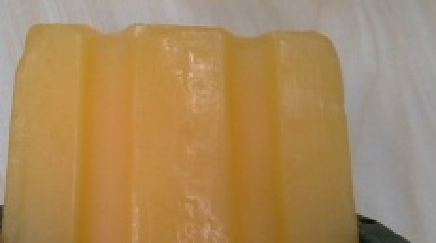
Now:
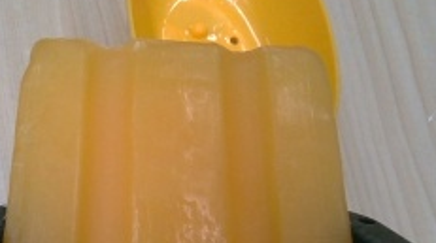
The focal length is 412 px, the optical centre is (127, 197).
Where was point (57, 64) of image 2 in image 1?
moved
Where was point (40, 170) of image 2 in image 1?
moved
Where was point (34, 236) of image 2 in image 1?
moved
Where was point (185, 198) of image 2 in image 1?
moved
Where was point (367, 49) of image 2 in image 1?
out of view
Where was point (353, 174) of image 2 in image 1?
out of view
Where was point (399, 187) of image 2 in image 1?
out of view
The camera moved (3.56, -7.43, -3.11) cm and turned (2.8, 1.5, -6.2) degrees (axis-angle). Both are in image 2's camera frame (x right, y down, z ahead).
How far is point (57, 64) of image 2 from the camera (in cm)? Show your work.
In image 1: it moved, so can't triangulate
Depth ~ 8.3 cm
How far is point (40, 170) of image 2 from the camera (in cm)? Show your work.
In image 1: it moved, so can't triangulate
Depth ~ 7.8 cm
